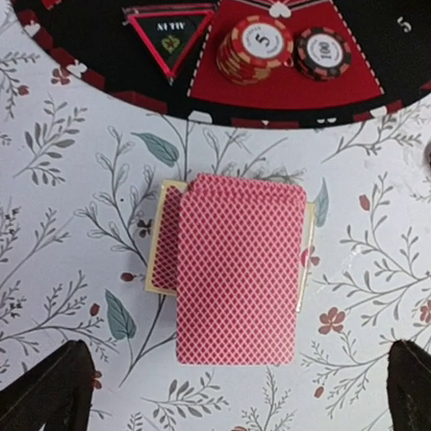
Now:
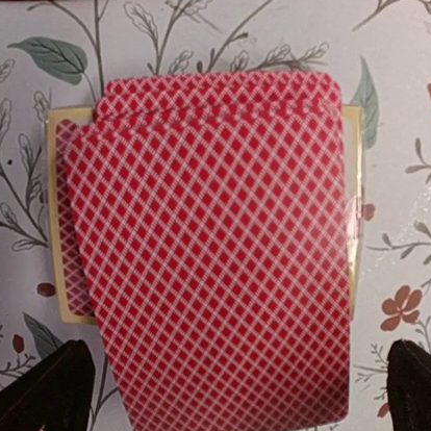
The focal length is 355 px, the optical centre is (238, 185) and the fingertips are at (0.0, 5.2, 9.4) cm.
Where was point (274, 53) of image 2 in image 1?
[277, 170]
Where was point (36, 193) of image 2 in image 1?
[136, 220]
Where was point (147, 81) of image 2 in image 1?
[217, 177]
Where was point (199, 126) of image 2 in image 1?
[242, 202]
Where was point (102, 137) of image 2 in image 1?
[199, 198]
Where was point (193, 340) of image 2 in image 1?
[222, 308]
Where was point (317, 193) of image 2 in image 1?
[290, 243]
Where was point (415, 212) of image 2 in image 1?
[343, 265]
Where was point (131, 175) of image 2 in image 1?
[210, 218]
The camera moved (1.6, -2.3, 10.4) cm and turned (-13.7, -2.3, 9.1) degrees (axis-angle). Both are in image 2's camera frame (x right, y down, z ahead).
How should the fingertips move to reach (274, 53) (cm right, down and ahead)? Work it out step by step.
Same point in image 1: (277, 170)
Lens distortion: too large to triangulate
Estimated depth ~ 11.1 cm
Right of the camera ~ 1.2 cm
Down from the camera ~ -4.3 cm
Offset = (right, down, depth) - fingertips = (1.2, -4.3, 11.1) - (0.0, 5.2, 9.4) = (1.2, -9.5, 1.7) cm
Between the fingers? no
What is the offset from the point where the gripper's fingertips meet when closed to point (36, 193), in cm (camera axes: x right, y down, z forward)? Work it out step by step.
Same point in image 1: (136, 220)
Lens distortion: too large to triangulate
Estimated depth ~ 11.0 cm
Right of the camera ~ -7.0 cm
Down from the camera ~ 0.3 cm
Offset = (right, down, depth) - fingertips = (-7.0, 0.3, 11.0) - (0.0, 5.2, 9.4) = (-7.0, -4.9, 1.6) cm
Between the fingers? no
